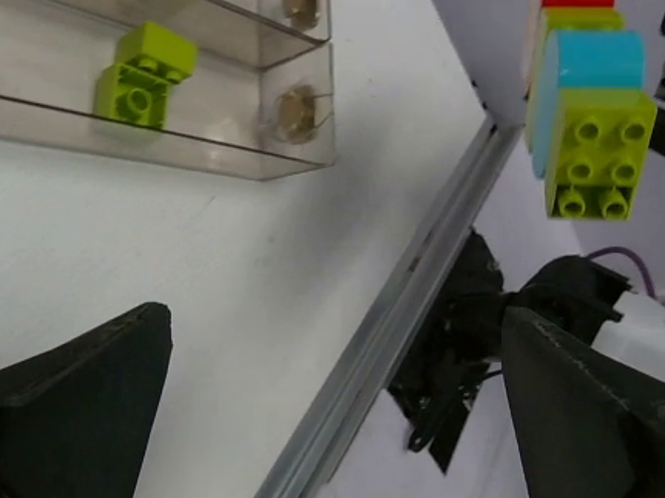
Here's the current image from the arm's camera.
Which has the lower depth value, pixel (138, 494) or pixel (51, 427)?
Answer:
pixel (51, 427)
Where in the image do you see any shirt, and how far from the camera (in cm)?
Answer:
not in view
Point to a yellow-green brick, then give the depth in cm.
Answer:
(145, 73), 33 centimetres
